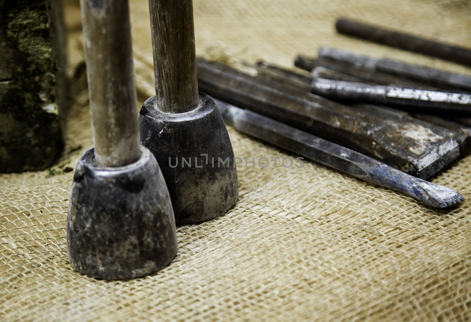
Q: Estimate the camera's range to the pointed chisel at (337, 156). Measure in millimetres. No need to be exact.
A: 501
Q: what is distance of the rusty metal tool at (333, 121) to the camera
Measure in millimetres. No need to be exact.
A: 523
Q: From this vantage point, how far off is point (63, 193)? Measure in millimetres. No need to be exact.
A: 485
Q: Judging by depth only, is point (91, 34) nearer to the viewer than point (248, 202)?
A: yes
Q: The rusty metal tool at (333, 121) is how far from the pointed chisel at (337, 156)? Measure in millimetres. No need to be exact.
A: 34
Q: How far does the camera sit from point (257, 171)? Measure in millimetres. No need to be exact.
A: 518
